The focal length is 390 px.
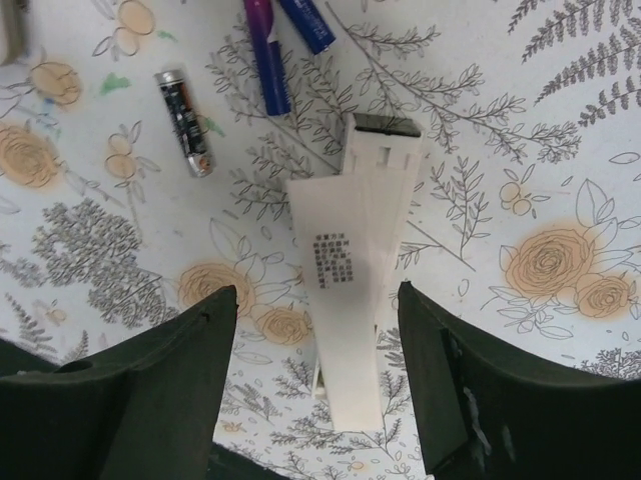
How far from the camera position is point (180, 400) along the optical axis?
90 mm

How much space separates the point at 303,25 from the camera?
0.138 m

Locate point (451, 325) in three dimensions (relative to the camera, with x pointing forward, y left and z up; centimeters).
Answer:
(10.2, -3.4, -2.1)

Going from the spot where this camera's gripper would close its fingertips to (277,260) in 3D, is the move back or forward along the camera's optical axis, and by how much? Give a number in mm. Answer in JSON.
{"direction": "forward", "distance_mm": 48}

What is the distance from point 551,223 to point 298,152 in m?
0.124

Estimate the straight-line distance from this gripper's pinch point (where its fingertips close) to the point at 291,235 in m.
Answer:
0.049

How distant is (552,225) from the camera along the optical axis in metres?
0.186

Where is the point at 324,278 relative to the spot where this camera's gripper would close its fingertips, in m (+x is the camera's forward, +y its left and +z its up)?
(0.020, -0.003, 0.004)

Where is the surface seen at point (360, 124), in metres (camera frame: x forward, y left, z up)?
(0.147, -0.015, 0.045)

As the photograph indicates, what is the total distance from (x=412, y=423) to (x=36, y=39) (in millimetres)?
282

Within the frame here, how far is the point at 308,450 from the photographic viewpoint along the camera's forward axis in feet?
0.900

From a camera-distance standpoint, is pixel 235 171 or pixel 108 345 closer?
pixel 235 171

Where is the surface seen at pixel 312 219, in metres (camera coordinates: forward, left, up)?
(0.148, 0.003, 0.009)

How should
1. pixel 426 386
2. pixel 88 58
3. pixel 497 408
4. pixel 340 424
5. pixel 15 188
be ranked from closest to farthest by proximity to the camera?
pixel 497 408, pixel 426 386, pixel 88 58, pixel 15 188, pixel 340 424

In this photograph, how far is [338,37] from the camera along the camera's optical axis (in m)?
0.148

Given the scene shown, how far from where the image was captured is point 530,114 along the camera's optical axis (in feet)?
0.529

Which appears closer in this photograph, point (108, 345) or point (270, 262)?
point (270, 262)

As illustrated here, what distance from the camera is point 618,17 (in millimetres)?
144

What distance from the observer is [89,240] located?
192 mm

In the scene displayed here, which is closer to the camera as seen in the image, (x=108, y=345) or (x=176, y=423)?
(x=176, y=423)

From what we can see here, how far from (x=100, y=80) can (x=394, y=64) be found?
117 millimetres

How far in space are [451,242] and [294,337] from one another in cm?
10.0

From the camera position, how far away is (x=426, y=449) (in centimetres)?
11.1

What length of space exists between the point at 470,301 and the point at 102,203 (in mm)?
190

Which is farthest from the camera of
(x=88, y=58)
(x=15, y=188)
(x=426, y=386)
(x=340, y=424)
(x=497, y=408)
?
(x=340, y=424)

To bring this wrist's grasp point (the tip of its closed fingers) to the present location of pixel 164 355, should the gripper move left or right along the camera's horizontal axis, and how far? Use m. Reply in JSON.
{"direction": "left", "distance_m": 0.031}

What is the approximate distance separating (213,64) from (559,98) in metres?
0.139
